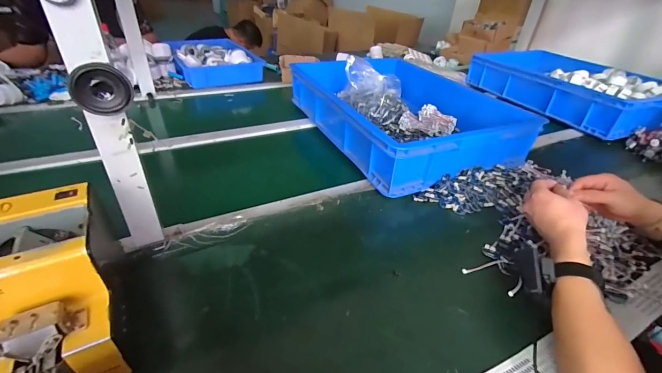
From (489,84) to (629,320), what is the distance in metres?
0.962

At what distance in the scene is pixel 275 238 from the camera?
52.5 cm

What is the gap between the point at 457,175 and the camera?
2.240ft

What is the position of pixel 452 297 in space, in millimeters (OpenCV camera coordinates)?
(181, 164, 467)

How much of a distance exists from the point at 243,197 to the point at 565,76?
1.136 meters

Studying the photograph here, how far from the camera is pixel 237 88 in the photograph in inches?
43.97

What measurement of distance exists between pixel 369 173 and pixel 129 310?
1.534 ft

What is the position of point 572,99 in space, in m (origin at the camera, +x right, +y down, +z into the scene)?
(0.742, -0.267, 0.967)

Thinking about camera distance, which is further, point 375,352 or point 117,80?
point 375,352

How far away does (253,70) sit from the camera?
3.762ft

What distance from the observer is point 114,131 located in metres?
0.382

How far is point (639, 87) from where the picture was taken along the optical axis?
1002 mm

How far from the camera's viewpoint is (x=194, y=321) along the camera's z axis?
403 mm

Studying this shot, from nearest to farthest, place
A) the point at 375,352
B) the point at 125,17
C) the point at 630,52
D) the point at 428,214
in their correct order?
the point at 375,352 < the point at 428,214 < the point at 125,17 < the point at 630,52

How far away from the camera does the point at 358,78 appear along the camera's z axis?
0.869 metres

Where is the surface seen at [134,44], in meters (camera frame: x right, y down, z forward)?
(-0.567, -0.409, 0.907)

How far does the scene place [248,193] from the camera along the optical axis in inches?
35.95

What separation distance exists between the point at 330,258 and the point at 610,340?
35.0 centimetres

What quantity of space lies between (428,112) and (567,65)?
2.807ft

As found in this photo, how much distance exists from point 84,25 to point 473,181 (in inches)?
26.60

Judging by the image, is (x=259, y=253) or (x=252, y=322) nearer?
(x=252, y=322)

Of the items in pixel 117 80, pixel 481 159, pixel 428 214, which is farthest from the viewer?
pixel 481 159
